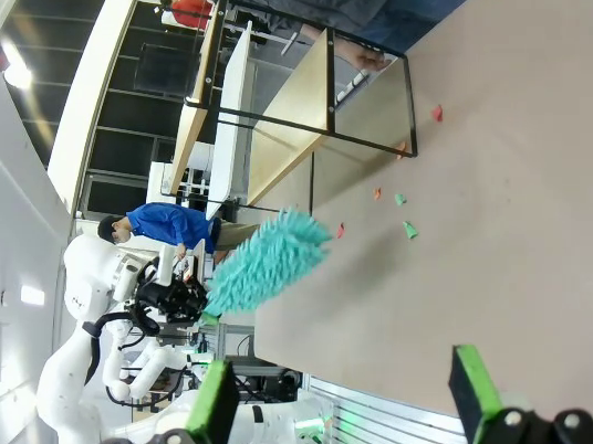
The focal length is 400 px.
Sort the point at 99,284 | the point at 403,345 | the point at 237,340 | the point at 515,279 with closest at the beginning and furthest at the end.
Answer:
the point at 515,279
the point at 403,345
the point at 99,284
the point at 237,340

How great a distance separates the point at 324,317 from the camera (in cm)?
79.4

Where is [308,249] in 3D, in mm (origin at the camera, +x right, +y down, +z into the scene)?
(16, 36, 543)

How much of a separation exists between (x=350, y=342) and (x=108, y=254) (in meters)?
0.48

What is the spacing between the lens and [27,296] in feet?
11.40

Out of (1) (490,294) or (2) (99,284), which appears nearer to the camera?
(1) (490,294)

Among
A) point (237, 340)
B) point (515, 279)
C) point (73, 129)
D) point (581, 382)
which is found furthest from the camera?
point (73, 129)

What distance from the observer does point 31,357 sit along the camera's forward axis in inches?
139.13

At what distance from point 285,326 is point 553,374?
28.95 inches

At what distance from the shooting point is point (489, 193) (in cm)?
44.1

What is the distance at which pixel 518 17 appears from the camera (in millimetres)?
404

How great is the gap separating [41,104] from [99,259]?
5.56 m

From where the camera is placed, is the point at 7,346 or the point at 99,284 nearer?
the point at 99,284

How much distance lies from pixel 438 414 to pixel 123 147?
5.72m

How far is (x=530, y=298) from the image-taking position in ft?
1.19

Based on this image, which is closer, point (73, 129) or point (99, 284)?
point (99, 284)

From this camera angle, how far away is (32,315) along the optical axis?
143.45 inches

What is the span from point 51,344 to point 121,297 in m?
4.87

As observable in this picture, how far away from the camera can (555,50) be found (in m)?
0.35

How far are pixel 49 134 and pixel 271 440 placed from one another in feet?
18.17

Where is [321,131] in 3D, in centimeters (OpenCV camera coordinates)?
(3.6, -12.9, 56.6)

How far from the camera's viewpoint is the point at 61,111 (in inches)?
194.53

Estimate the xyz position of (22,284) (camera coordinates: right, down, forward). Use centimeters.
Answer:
(-272.1, 57.6, 333.1)
